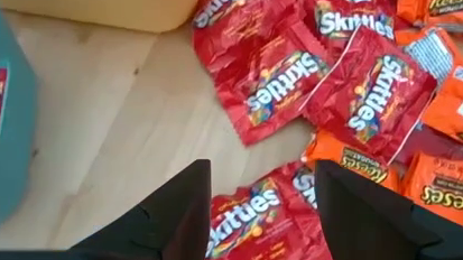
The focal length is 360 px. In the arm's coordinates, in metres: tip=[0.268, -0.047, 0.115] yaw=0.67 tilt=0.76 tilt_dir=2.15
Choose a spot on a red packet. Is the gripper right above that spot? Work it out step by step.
Red packet: pixel (255, 229)
Spot straight below the gripper: (236, 222)
Error right in the image ≈ 0.010 m
Error up in the image ≈ -0.003 m
Image right, in the arm's axes = (cos(yaw), sin(yaw)) = (cos(0.67), sin(0.67)) = (0.784, 0.621)
Image up, in the arm's axes = (-sin(yaw), cos(yaw)) = (-0.621, 0.784)
Move = error right × image right + error up × image up = 0.010 × (0.784, 0.621) + (-0.003) × (-0.621, 0.784) = (0.010, 0.004) m
Target = tip + move = (0.268, -0.047) + (0.010, 0.004) = (0.278, -0.043) m
Distance to move = √(0.010² + 0.004²) = 0.011 m
Lined up (within 0.02 m)? 0.011 < 0.02, so yes
